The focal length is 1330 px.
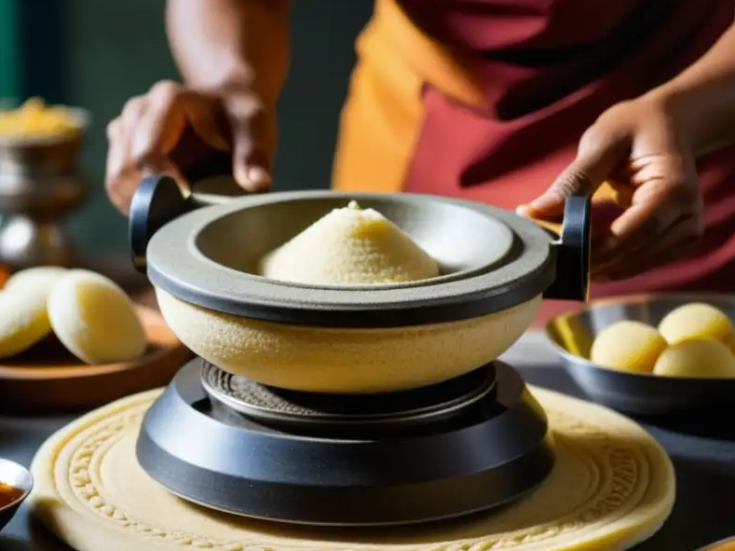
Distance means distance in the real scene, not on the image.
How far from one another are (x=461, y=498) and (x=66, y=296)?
19.5 inches

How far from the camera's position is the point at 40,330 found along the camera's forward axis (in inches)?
50.0

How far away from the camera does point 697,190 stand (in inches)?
47.9

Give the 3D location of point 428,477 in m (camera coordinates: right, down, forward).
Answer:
(0.04, 0.14, 0.92)

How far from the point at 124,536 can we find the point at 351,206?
295mm

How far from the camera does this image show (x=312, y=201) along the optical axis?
112 cm

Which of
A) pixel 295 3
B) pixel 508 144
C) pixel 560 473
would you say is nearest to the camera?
pixel 560 473

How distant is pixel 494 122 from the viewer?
5.65 ft

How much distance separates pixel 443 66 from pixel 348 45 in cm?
143

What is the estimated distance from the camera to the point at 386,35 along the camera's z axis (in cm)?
184

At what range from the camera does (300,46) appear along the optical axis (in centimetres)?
312

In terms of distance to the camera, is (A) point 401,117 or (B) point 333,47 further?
(B) point 333,47

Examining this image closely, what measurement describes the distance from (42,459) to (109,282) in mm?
291

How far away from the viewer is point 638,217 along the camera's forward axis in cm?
116

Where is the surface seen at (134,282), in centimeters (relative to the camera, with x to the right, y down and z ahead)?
(-37, 1, 209)

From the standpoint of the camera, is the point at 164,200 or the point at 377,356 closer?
the point at 377,356

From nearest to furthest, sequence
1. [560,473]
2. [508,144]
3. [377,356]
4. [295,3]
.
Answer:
[377,356], [560,473], [508,144], [295,3]

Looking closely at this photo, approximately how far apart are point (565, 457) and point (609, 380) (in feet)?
0.40

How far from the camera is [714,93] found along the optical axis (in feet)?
4.32

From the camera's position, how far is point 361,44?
1952 mm

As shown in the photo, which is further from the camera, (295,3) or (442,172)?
(295,3)

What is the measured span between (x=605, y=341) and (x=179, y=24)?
751mm

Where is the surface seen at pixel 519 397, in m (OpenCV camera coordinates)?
(0.12, 0.09, 1.02)
